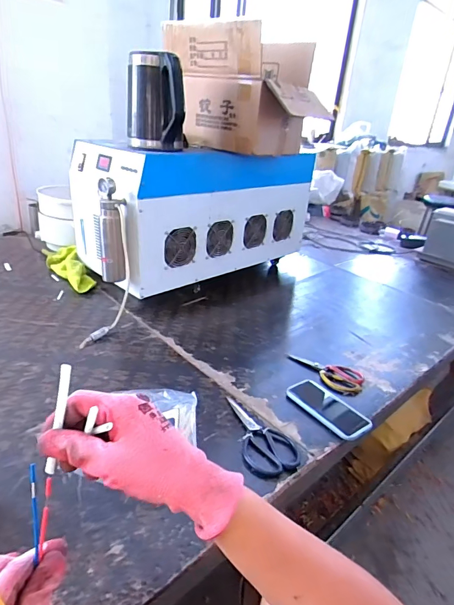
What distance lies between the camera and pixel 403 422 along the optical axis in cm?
126.8

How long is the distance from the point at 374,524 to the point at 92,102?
73.33 inches

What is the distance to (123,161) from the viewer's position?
3.293 feet

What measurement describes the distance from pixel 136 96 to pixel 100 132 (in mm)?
829

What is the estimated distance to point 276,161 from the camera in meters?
1.245

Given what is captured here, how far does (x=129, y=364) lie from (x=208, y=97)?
0.769 meters

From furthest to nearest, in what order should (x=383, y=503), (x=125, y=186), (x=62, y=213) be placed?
(x=62, y=213)
(x=383, y=503)
(x=125, y=186)

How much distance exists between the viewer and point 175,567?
496 mm

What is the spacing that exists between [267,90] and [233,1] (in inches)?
72.52

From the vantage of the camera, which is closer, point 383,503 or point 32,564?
point 32,564

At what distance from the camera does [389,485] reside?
128.3 centimetres

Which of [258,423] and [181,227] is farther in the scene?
[181,227]

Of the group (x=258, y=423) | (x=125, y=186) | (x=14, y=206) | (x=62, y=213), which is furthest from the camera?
(x=14, y=206)

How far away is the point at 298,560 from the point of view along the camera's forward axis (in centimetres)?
28.1

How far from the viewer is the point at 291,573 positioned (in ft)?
0.921

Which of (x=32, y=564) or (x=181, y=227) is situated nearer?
(x=32, y=564)

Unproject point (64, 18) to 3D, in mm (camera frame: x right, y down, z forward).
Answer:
(-609, -1061, 1466)

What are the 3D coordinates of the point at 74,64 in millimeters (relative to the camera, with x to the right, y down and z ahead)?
(-602, -941, 1548)

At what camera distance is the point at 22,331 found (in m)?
0.973

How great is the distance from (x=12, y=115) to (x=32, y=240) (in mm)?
465

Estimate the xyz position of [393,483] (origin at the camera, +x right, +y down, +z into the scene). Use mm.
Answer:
(546, 594, 1287)

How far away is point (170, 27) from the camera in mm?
1108

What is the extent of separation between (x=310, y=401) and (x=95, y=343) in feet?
1.687
